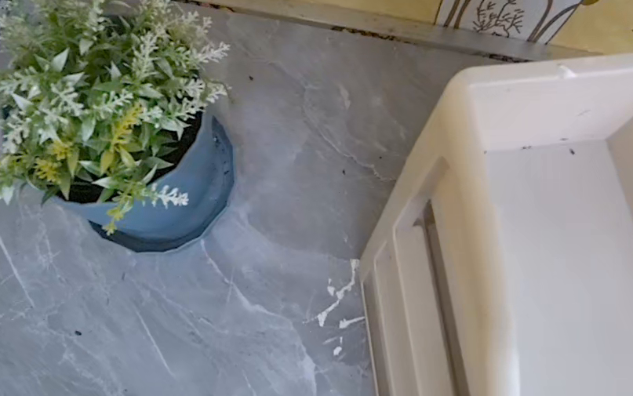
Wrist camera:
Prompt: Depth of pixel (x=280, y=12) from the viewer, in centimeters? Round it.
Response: about 54 centimeters

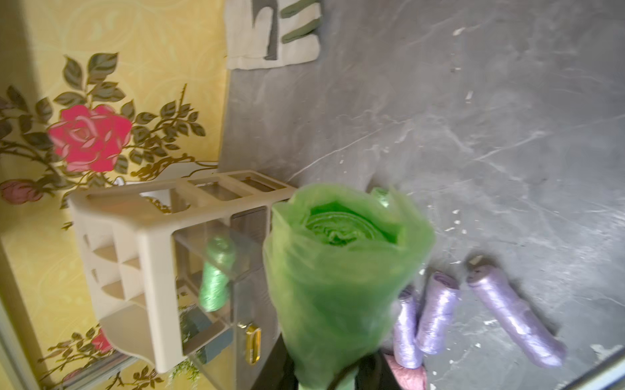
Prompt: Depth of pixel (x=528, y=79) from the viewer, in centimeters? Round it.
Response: about 22 centimeters

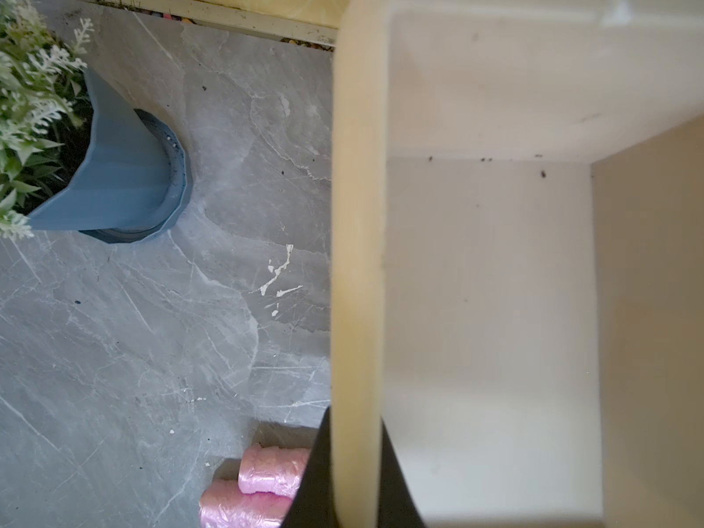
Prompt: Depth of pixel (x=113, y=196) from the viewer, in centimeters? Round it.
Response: about 23 centimeters

